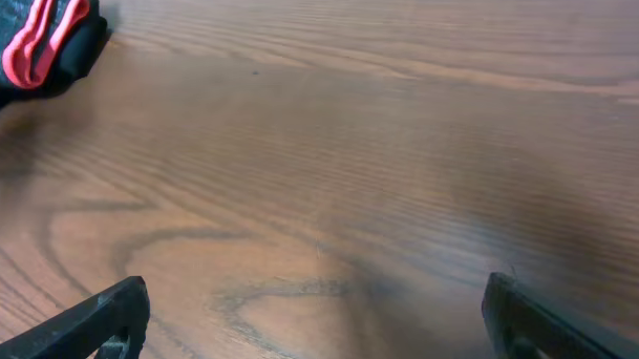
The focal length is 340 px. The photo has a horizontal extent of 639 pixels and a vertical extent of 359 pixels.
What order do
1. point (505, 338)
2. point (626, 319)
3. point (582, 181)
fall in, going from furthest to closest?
point (582, 181), point (626, 319), point (505, 338)

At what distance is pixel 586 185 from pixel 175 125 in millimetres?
322

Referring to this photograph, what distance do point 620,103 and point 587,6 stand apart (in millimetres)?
127

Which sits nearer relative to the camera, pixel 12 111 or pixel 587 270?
pixel 587 270

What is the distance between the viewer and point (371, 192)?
0.24 meters

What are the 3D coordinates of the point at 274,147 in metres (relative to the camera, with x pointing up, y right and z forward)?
(0.026, -0.037, 0.277)

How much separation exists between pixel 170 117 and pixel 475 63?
28.3 centimetres

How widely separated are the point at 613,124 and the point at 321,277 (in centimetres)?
22.5

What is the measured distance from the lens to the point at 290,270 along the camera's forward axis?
0.704 feet

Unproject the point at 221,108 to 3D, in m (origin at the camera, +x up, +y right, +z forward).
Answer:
(0.066, -0.092, 0.317)

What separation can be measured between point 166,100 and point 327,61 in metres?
0.17

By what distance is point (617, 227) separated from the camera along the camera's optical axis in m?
0.20

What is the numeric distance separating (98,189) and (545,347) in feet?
1.05

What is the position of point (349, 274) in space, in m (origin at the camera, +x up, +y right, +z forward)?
(-0.057, 0.018, 0.206)

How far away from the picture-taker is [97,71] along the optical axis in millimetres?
395

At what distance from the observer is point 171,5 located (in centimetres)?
46.3

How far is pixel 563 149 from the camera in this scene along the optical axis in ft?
0.76

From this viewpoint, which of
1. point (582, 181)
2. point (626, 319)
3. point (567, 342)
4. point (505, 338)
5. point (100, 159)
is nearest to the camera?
point (567, 342)

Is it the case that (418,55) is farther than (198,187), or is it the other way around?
(418,55)

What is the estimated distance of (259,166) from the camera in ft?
0.88

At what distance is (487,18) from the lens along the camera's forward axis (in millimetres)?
328

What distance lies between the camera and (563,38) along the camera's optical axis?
0.961 feet

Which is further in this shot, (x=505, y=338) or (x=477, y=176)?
(x=477, y=176)
